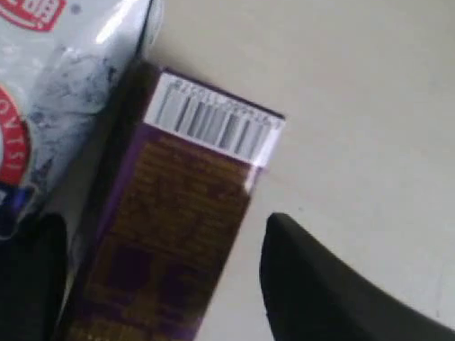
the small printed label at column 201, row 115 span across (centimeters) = 1.1
